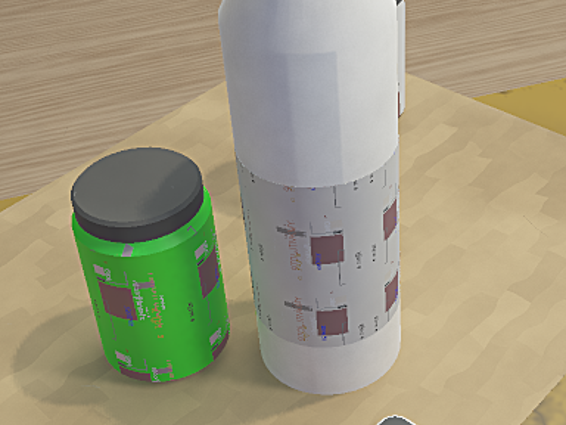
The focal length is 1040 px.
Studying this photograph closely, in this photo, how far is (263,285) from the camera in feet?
1.941

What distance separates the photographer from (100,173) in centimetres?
60.1

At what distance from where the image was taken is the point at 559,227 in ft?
2.373

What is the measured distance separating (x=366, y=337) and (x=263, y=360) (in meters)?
0.080

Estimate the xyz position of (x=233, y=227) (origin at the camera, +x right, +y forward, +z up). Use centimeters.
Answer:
(-3.5, 75.2, -1.1)

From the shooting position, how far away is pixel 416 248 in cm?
71.9

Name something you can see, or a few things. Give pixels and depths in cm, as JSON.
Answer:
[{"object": "bottle", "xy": [316, 132], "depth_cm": 50.5}, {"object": "jar", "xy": [151, 263], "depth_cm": 57.7}]

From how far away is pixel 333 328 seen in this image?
0.589 m

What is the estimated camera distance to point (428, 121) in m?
0.838

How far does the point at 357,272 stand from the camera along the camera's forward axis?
567 millimetres

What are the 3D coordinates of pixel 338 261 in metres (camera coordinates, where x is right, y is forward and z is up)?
(0.030, 0.558, -0.026)

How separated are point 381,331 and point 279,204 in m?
0.116

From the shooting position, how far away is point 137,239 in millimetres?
570
